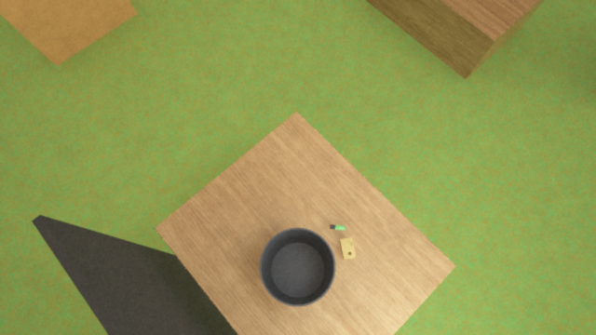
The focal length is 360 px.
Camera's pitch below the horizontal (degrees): 71
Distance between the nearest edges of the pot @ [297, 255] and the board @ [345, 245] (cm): 5.6
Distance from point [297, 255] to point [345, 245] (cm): 16.2
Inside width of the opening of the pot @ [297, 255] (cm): 20.3
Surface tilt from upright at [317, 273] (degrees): 90
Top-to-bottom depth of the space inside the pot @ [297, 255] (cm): 16.6
